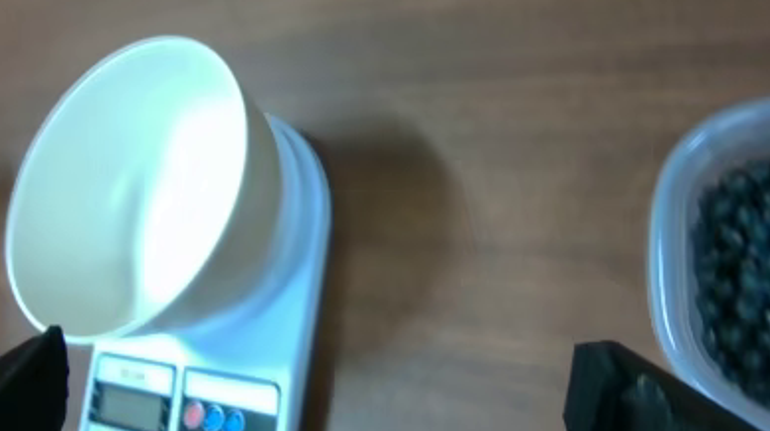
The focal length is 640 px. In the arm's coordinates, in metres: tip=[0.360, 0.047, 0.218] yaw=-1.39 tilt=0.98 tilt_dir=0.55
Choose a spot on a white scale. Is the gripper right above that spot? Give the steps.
White scale: pixel (196, 390)
Spot straight below the gripper: (578, 425)
Gap right in the picture ≈ -0.198 m
Gap up in the picture ≈ 0.019 m
Picture right, in the arm's axes = (cos(yaw), sin(yaw)) = (cos(-1.39), sin(-1.39)) = (0.180, -0.984)
Picture up, in the arm's axes = (-sin(yaw), cos(yaw)) = (0.984, 0.180)
Move = gap right × picture right + gap up × picture up = -0.198 × (0.180, -0.984) + 0.019 × (0.984, 0.180) = (-0.017, 0.198) m
Target = tip + move = (0.360, 0.047) + (-0.017, 0.198) = (0.343, 0.245) m
Length of the move = √((-0.017)² + 0.198²) = 0.199 m
Lined up (within 0.02 m)? 0.199 ≥ 0.02, so no
